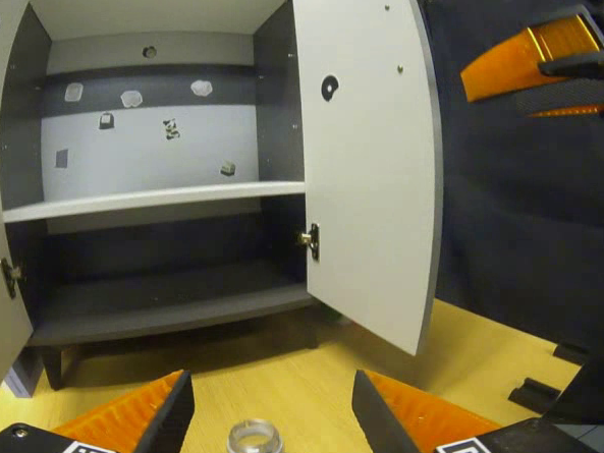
Prompt: depth of the cabinet located at (160,120) relative to the light wood-grain table located at (272,375), how much more
Response: Depth difference is 17.0 cm.

Prompt: depth of point (260,405) relative to point (413,216), how much more
Response: Depth difference is 7.2 cm.

Prompt: depth of point (366,358) relative to point (29,309), how much more
Response: Depth difference is 16.4 cm.

Prompt: depth of point (123,32) relative to point (160,320), how much more
Response: Depth difference is 11.8 cm.

Prompt: Estimate the distance that separates the light wood-grain table located at (272,375) and the cabinet located at (160,120).
Response: ~61.1 cm

Prompt: Does point (128,157) lie beyond 44 cm of the camera? (Y/N)
Response: Y

Prompt: How far apart, point to point, are point (160,320) and point (29,309)?
Response: Straight line: 20.8 cm.

